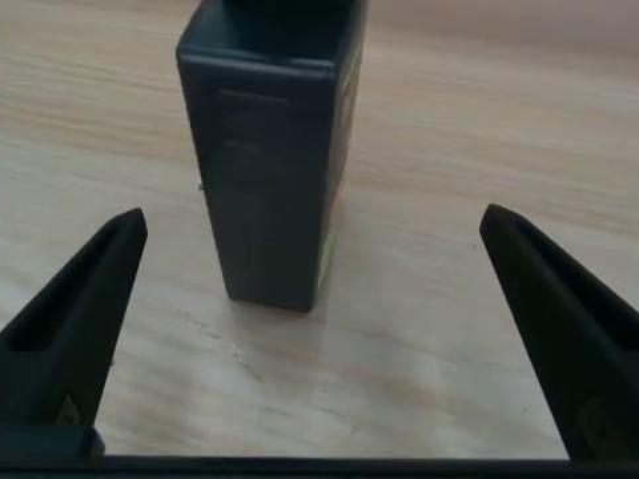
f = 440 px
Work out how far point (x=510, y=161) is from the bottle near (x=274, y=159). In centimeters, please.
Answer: About 17.0 cm
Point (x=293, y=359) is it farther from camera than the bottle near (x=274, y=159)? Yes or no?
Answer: Yes
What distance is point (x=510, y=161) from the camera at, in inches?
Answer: About 9.0 in
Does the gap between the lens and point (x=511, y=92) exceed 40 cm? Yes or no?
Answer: No
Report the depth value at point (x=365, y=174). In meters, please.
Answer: About 0.216 m
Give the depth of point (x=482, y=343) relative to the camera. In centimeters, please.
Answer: About 16.5 cm
